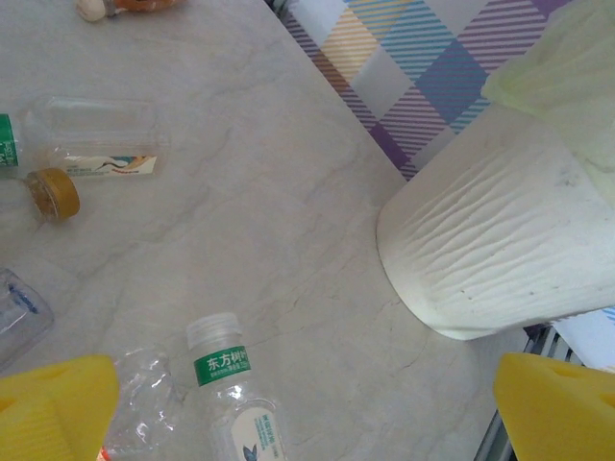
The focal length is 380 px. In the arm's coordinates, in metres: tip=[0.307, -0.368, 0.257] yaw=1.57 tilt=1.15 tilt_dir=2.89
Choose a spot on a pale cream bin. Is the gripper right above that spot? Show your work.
Pale cream bin: at (480, 240)
Going straight down, the gripper lands at: (135, 457)
Error right in the picture ≈ 0.231 m
Error up in the picture ≈ 0.167 m
Picture right, in the arm's axes = (cos(yaw), sin(yaw)) = (cos(1.57), sin(1.57)) = (0.001, 1.000)
Picture up, in the arm's axes = (-sin(yaw), cos(yaw)) = (-1.000, 0.001)
Move = error right × picture right + error up × picture up = 0.231 × (0.001, 1.000) + 0.167 × (-1.000, 0.001) = (-0.167, 0.231) m
Goal = tip + move = (0.307, -0.368) + (-0.167, 0.231) = (0.140, -0.137) m
Distance to move = √((-0.167)² + 0.231²) = 0.285 m
Lined up (within 0.02 m)? 0.285 ≥ 0.02, so no
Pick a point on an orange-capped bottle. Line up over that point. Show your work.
Orange-capped bottle: at (53, 192)
Going straight down, the gripper lands at: (135, 457)
Error right in the picture ≈ -0.105 m
Error up in the picture ≈ 0.159 m
Picture right, in the arm's axes = (cos(yaw), sin(yaw)) = (cos(1.57), sin(1.57)) = (0.001, 1.000)
Picture up, in the arm's axes = (-sin(yaw), cos(yaw)) = (-1.000, 0.001)
Move = error right × picture right + error up × picture up = -0.105 × (0.001, 1.000) + 0.159 × (-1.000, 0.001) = (-0.159, -0.105) m
Goal = tip + move = (0.307, -0.368) + (-0.159, -0.105) = (0.148, -0.473) m
Distance to move = √((-0.159)² + (-0.105)²) = 0.191 m
Lined up before moving (within 0.02 m)? 0.191 ≥ 0.02, so no
